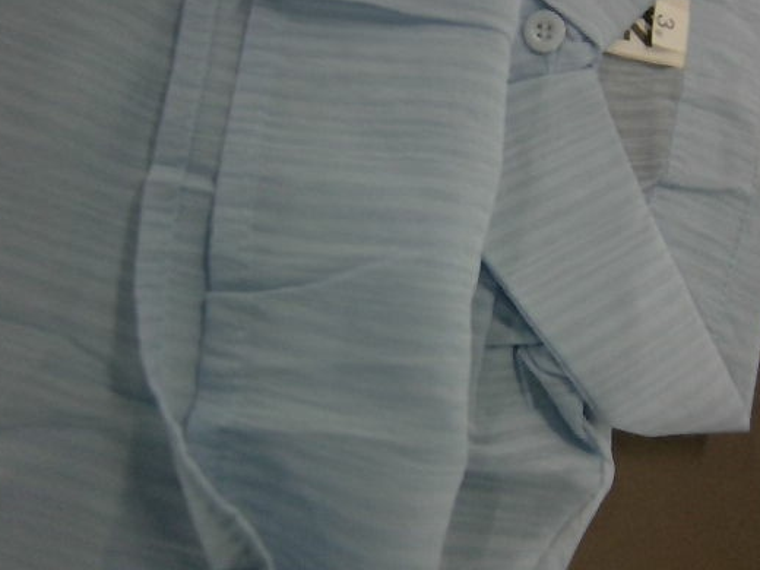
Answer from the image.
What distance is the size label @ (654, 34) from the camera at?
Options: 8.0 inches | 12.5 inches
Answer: 8.0 inches
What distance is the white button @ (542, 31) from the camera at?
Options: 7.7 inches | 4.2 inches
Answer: 7.7 inches
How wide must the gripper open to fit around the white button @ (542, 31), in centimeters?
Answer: 1.2 centimeters
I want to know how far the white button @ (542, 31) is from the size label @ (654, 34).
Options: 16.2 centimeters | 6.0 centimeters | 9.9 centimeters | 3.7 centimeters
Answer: 3.7 centimeters
